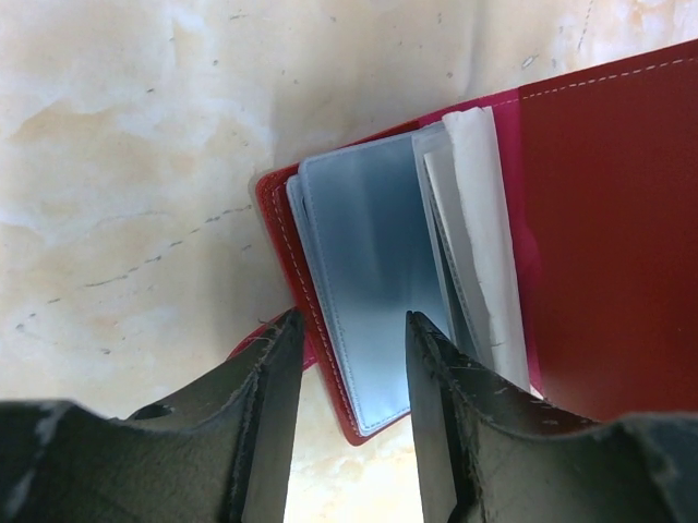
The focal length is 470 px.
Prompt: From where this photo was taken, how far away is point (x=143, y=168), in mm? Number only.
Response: 124

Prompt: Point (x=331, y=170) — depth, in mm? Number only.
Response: 136

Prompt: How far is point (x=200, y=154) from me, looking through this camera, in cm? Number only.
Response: 12.9

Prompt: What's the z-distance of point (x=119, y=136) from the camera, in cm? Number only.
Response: 12.0

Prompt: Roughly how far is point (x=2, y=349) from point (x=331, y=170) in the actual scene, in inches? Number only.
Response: 3.9

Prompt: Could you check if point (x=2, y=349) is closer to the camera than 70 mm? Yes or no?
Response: No

